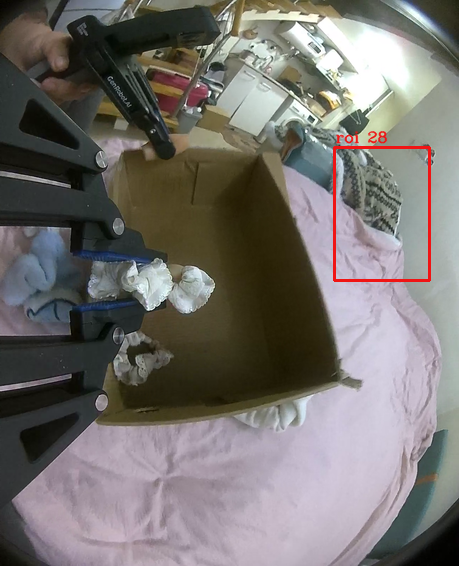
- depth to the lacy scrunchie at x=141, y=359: 7 inches.
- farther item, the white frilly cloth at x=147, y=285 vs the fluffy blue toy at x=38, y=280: The fluffy blue toy.
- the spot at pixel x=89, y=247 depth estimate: 3 inches.
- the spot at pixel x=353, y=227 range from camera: 28 inches.
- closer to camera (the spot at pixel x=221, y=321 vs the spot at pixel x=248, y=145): The spot at pixel x=221, y=321.
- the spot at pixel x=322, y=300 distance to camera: 7 inches.
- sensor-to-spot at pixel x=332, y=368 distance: 6 inches.
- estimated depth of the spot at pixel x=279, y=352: 9 inches.
